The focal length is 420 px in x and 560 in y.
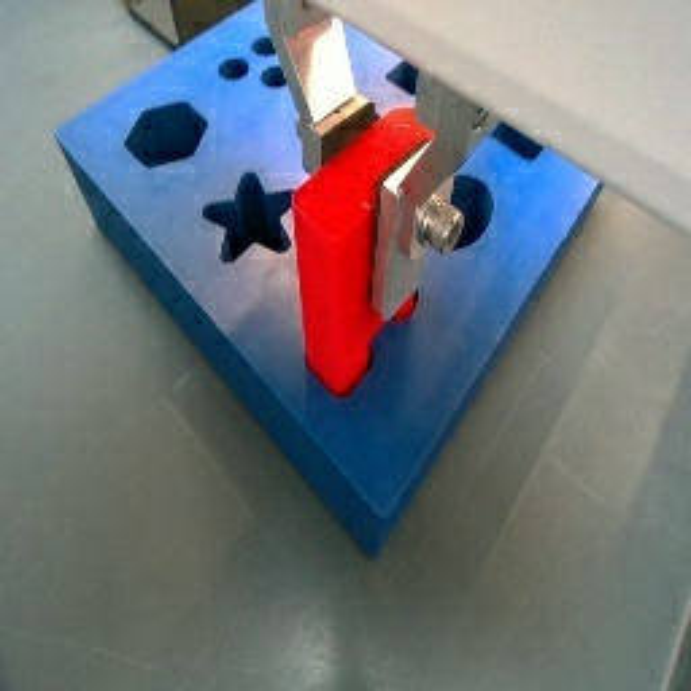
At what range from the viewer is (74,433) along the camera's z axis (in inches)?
8.04

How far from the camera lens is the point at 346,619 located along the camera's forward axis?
0.173 meters

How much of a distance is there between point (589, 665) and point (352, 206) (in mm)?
165

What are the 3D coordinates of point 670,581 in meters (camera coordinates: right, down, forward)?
(0.144, 0.076, 0.181)

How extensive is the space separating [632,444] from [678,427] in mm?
27

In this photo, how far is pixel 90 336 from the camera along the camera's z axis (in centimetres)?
22.8

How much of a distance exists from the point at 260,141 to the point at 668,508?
239mm

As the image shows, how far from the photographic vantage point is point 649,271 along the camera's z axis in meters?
0.254

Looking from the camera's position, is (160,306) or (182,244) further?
(160,306)

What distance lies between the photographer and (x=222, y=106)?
23.3cm

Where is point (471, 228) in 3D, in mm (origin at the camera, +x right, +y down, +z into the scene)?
(73, -49, 229)

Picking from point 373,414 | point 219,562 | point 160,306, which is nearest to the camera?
point 373,414

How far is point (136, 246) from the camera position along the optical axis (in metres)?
0.210

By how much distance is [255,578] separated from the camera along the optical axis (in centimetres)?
17.9

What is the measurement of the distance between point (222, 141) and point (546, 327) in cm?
19.2

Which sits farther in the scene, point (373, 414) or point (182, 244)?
point (182, 244)

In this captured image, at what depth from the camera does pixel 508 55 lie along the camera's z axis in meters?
0.065

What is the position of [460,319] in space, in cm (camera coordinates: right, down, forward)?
(5.1, -0.9, 17.6)

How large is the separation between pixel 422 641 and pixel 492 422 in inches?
3.35

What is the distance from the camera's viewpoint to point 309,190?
0.402ft

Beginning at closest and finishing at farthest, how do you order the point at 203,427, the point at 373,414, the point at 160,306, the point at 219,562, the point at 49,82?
the point at 373,414 < the point at 219,562 < the point at 203,427 < the point at 160,306 < the point at 49,82

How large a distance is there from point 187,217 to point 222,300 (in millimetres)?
43

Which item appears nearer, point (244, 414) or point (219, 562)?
point (219, 562)
